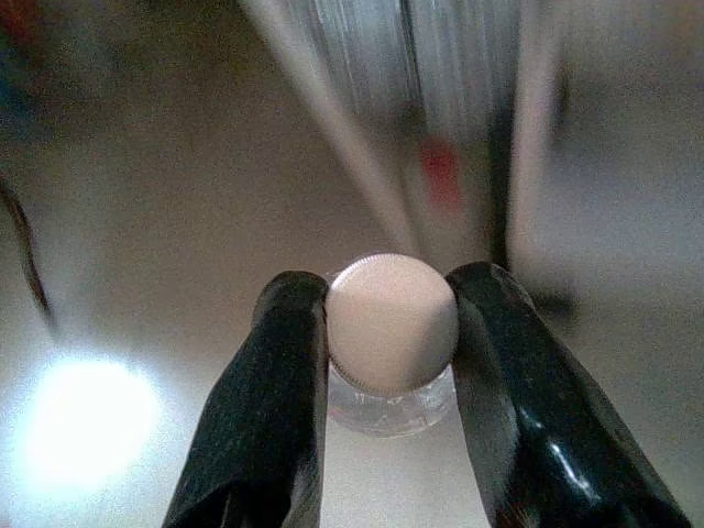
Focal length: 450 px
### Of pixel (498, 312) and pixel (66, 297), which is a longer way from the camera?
pixel (66, 297)

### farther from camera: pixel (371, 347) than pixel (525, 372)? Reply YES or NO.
YES.

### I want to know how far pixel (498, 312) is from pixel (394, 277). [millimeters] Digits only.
22

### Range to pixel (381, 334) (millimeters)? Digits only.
86

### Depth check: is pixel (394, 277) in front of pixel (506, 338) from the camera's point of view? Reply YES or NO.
NO.

